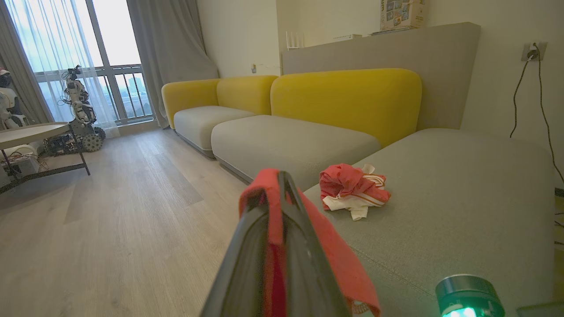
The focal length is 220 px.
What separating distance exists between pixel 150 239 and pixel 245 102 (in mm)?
1605

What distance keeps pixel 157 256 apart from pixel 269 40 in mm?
2159

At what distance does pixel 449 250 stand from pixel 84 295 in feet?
3.833

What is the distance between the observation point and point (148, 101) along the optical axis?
11.024 ft

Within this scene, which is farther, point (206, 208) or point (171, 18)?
point (171, 18)

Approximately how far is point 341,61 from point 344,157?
3.319ft

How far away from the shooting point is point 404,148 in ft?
2.928

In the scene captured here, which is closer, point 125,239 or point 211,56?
point 125,239

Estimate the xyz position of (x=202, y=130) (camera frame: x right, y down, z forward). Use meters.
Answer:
(-0.653, -0.179, 1.824)

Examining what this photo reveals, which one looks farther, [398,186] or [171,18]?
[171,18]

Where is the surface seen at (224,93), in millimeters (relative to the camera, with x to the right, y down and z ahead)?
(-679, -719, 2658)

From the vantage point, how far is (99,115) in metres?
2.883

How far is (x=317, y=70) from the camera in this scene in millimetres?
1867

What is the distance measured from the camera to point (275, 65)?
90.17 inches

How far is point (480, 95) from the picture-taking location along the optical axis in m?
1.157

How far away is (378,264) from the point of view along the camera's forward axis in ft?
1.375

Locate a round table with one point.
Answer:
(31, 129)

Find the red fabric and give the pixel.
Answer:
[339,256]

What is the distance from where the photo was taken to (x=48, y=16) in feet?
8.079
